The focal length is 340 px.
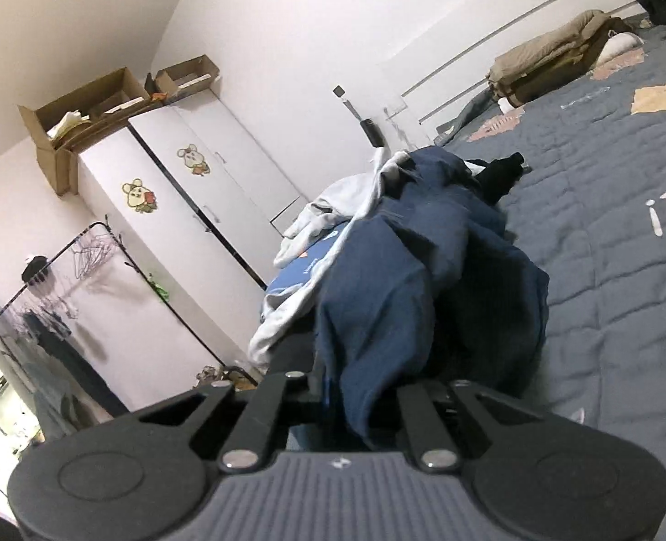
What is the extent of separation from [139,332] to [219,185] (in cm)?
108.2

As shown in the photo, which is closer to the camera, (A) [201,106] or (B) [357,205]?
(B) [357,205]

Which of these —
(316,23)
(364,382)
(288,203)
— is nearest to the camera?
(364,382)

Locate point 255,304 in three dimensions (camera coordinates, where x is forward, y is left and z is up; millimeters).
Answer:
(1999, 468, -201)

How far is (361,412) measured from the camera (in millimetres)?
92

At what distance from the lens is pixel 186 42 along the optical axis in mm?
2000

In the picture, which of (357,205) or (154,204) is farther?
(154,204)

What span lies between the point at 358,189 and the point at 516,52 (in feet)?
2.74

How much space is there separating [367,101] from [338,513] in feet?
6.54

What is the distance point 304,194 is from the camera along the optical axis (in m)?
2.45

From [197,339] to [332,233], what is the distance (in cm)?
145.2

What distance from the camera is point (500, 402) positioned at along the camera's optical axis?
0.247 feet

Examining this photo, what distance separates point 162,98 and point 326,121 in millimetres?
1148

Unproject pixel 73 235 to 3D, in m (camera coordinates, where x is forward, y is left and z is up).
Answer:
(1.761, 1.736, 0.242)

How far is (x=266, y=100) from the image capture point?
2.07m

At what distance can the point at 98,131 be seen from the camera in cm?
156.7

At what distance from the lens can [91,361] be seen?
5.445 feet

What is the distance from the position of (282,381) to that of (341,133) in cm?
208.5

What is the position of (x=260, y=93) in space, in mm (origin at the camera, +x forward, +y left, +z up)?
(2055, 501, 1214)

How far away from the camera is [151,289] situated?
198.9cm

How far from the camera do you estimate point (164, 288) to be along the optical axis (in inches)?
74.08

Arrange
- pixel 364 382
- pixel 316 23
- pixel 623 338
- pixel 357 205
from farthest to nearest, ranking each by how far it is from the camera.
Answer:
pixel 316 23 → pixel 357 205 → pixel 623 338 → pixel 364 382
